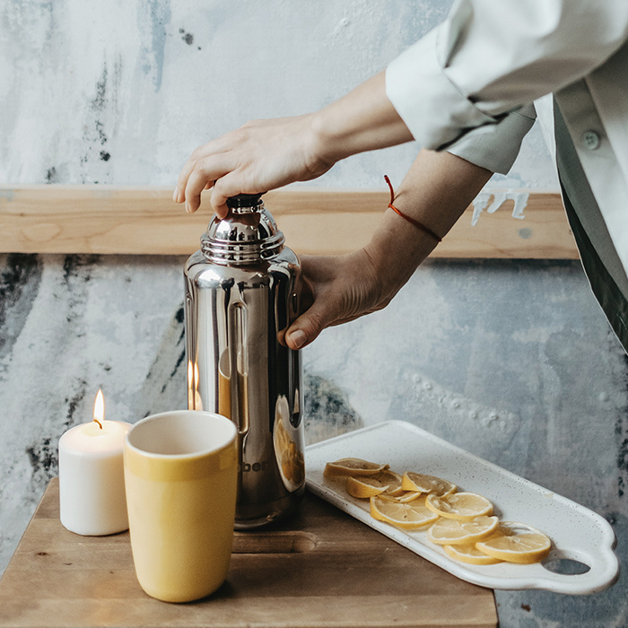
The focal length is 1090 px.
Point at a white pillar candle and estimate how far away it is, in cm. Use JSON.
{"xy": [93, 475], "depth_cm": 92.7}
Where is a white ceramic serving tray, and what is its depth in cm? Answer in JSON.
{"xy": [489, 483], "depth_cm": 101.4}
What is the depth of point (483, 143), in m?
0.996
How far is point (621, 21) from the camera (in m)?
0.745
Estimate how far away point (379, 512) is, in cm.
94.5
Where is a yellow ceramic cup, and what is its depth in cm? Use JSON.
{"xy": [181, 501], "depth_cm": 82.7}
